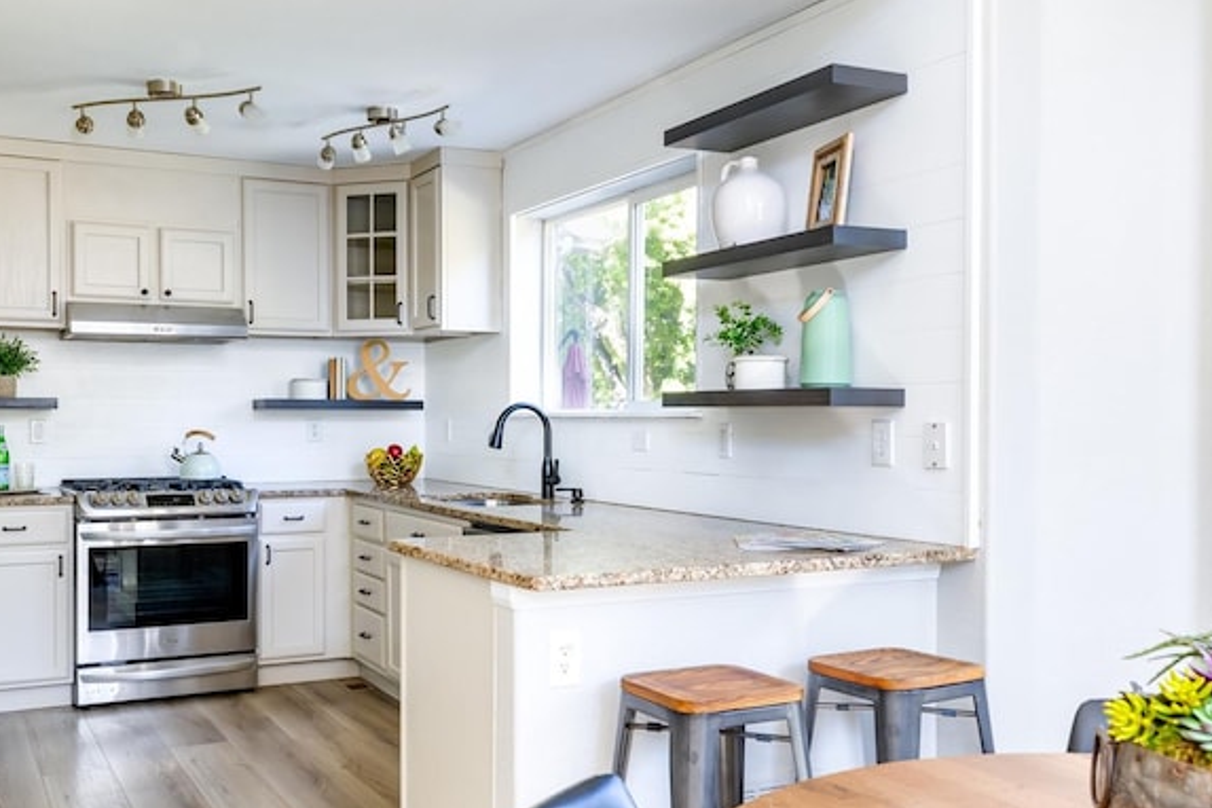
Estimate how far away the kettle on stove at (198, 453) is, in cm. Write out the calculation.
Endpoints: (195, 428), (195, 479)
Physical size ≈ 23.4 cm
Size in the image = 479 − 428 = 51 px
Focal length ≈ 1150 px
Distance = focal length × physical size / size in the image = 1150 × 23.4 / 51 = 527.6 cm
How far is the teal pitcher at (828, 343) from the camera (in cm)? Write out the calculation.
Endpoints: (827, 288), (827, 386)
Physical size ≈ 25.8 cm
Size in the image = 386 − 288 = 98 px
Distance = focal length × physical size / size in the image = 1150 × 25.8 / 98 = 302.8 cm
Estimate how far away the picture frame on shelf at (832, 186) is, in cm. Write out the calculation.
Endpoints: (833, 139), (825, 226)
Physical size ≈ 23.2 cm
Size in the image = √((833 − 825)² + (226 − 139)²) = 87 px
Distance = focal length × physical size / size in the image = 1150 × 23.2 / 87 = 306.7 cm
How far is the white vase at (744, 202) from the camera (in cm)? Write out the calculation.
Endpoints: (748, 156), (748, 243)
Physical size ≈ 24.4 cm
Size in the image = 243 − 156 = 87 px
Distance = focal length × physical size / size in the image = 1150 × 24.4 / 87 = 322.5 cm
